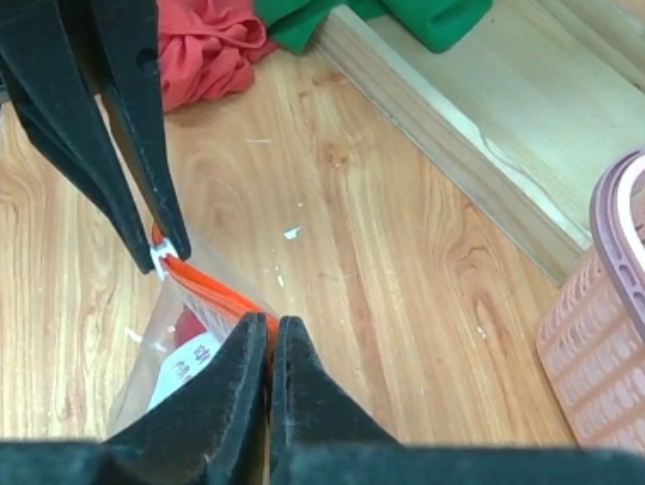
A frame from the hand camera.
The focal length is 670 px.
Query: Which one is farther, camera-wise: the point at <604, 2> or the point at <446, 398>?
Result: The point at <604, 2>.
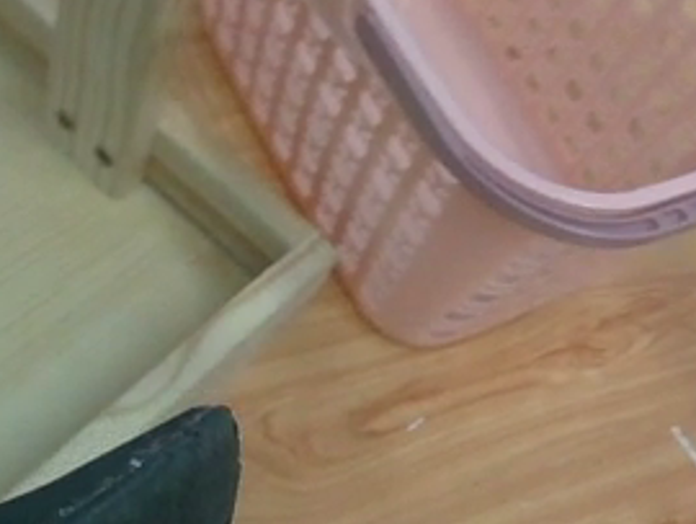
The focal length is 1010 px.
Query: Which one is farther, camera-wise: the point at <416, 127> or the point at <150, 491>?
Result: The point at <416, 127>.
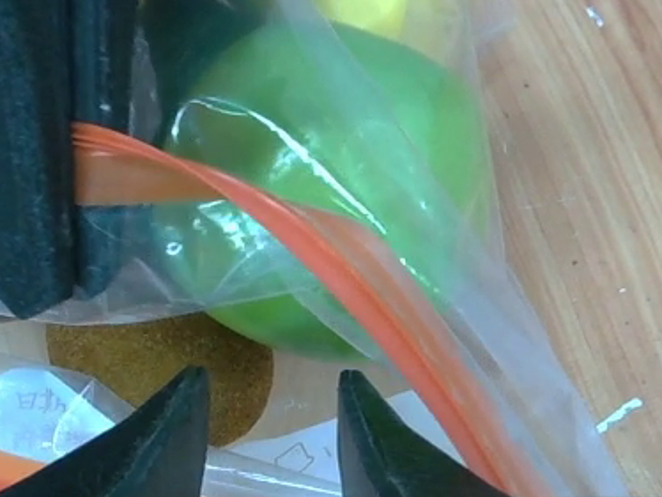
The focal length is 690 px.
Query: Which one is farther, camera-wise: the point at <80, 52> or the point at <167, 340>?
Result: The point at <167, 340>.
